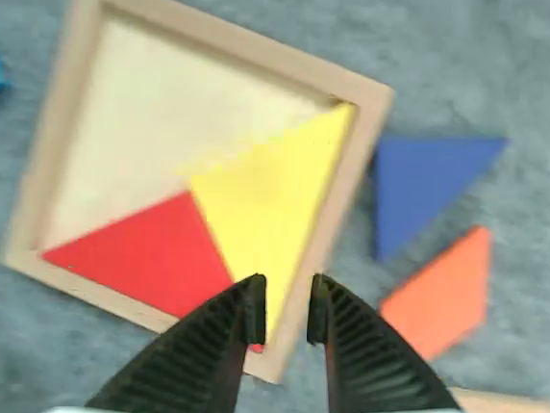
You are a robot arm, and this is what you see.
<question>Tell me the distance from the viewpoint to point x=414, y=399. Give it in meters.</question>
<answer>About 0.080 m from the camera.</answer>
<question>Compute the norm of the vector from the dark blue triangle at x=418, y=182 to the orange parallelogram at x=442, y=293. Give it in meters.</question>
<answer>0.042 m</answer>
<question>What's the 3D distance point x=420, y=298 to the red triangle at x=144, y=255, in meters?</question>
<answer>It's about 0.107 m.</answer>
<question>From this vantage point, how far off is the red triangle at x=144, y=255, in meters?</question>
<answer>The depth is 0.172 m.</answer>
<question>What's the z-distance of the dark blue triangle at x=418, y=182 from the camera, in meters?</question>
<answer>It's about 0.157 m away.</answer>
